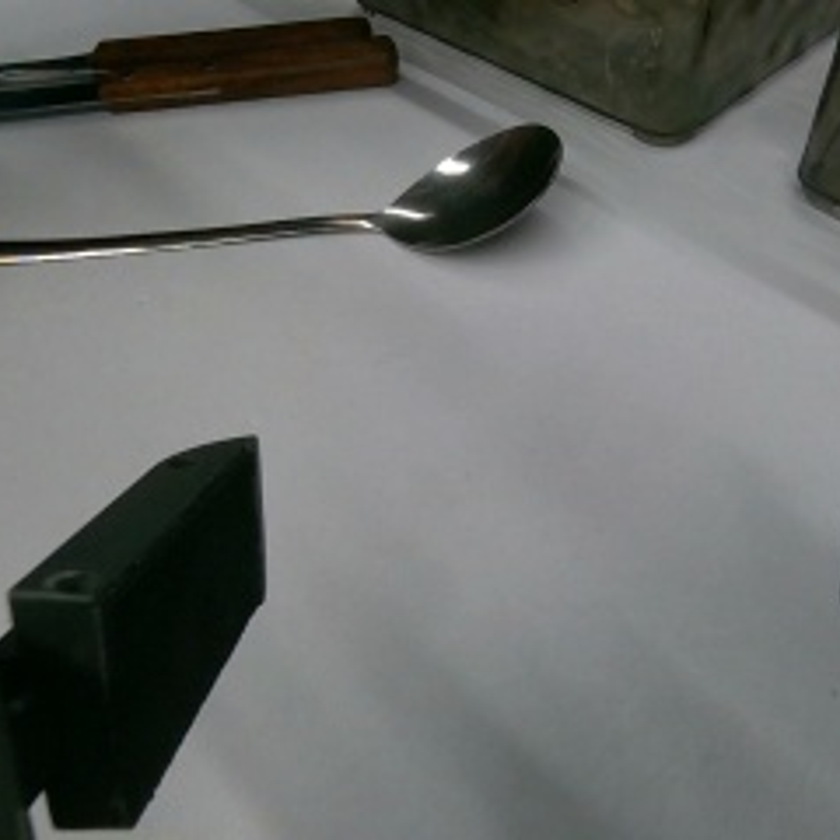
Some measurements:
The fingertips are 3.7 cm off the table.
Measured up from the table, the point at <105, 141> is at 0.0 cm.
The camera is 13.1 cm above the table.
